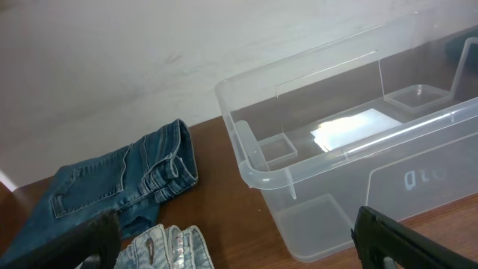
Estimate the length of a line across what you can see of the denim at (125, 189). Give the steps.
Physical span ≈ 30.7 cm
Endpoints: (17, 234), (194, 161)
Span in pixels = √((194 − 17)² + (234 − 161)²) = 191 px
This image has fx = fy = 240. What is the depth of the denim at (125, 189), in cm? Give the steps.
Distance from the camera = focal length × physical span ÷ span in pixels = 240 × 30.7 ÷ 191 = 38.6 cm
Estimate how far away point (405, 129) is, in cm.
17.1
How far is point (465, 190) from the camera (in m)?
0.25
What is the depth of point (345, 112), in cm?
46.0
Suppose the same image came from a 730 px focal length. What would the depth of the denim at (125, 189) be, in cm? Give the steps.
Distance from the camera = focal length × physical span ÷ span in pixels = 730 × 30.7 ÷ 191 = 117.3 cm
